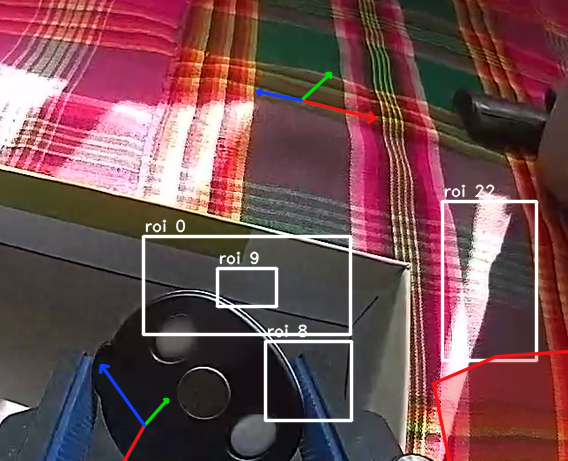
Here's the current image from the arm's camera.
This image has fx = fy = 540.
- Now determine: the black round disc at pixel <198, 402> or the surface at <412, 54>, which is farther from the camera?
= surface at <412, 54>
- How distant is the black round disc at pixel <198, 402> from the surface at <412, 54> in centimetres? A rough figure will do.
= 20
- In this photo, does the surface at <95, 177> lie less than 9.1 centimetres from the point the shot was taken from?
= No.
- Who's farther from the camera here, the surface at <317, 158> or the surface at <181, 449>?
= surface at <317, 158>
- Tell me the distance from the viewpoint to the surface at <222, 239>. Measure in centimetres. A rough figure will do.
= 12
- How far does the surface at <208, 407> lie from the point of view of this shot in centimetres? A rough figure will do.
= 10
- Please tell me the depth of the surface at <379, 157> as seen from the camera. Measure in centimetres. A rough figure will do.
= 19
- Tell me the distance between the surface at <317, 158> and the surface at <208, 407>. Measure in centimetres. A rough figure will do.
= 11
